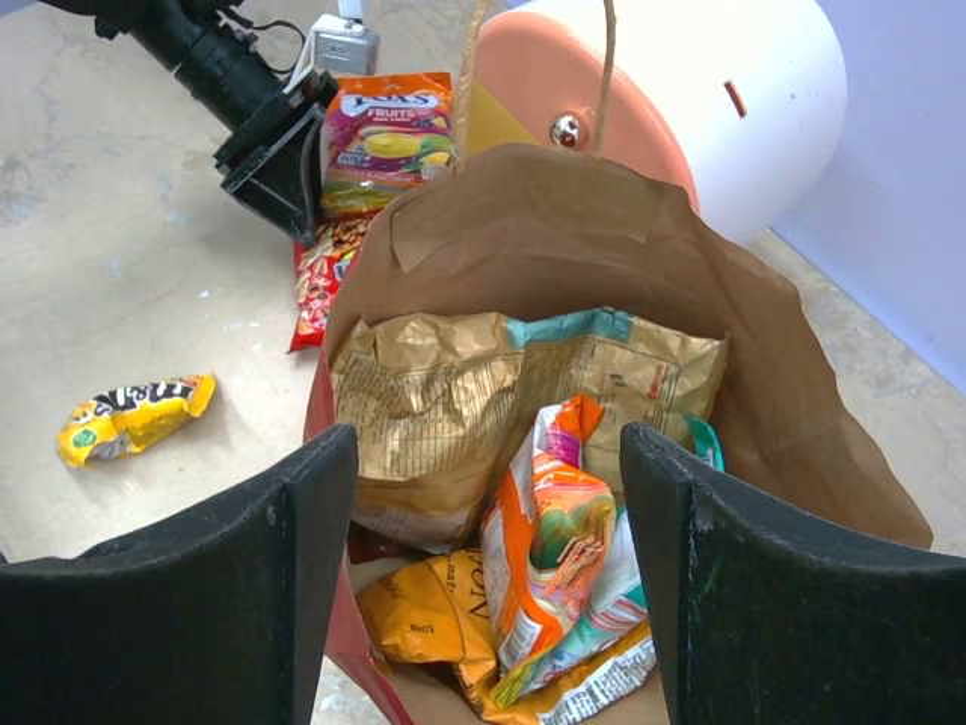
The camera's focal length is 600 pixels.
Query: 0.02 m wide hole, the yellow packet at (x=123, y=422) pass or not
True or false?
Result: False.
